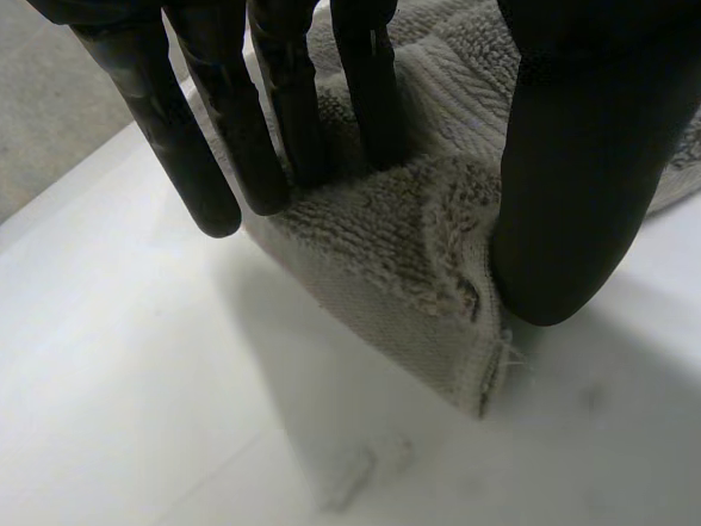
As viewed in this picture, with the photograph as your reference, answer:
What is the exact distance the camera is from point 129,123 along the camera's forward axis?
570 millimetres

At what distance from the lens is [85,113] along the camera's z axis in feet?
1.796

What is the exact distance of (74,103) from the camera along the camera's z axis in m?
0.538

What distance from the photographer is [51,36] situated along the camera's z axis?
50.4cm

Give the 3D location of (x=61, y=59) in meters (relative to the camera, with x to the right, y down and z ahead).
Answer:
(-0.318, -0.224, 0.516)

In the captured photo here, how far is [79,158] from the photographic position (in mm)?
565

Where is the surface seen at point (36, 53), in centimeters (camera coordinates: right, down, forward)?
(-33.7, -22.5, 50.4)

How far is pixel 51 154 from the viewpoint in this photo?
0.552 metres

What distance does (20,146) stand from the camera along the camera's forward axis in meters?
0.536

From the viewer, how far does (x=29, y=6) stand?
487 millimetres

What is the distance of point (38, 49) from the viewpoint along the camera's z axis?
0.504 meters

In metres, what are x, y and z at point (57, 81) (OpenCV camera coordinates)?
(-0.326, -0.202, 0.523)
